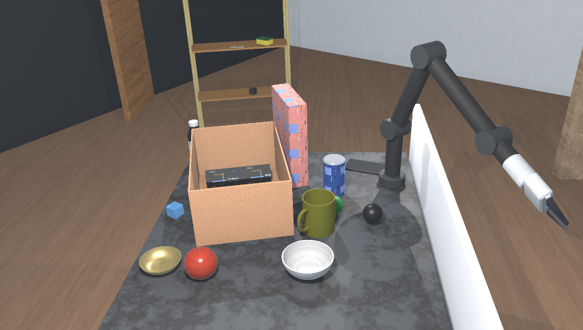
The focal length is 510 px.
<question>For this image, determine the depth of the bowl at pixel column 160, row 260.</question>
<answer>1.28 meters</answer>
<question>Is pixel column 207, row 263 nearer than 0.9 meters to the camera or not? (Y/N)</question>
<answer>N</answer>
<question>distance from camera to the box at pixel column 291, row 130?</question>
<answer>1.48 meters</answer>
<question>How far away from the viewer does pixel column 432, row 256 sit?</question>
<answer>1.27 meters</answer>
<question>2 meters: is pixel column 102, row 232 farther than that from the camera? (Y/N)</question>
<answer>Y</answer>
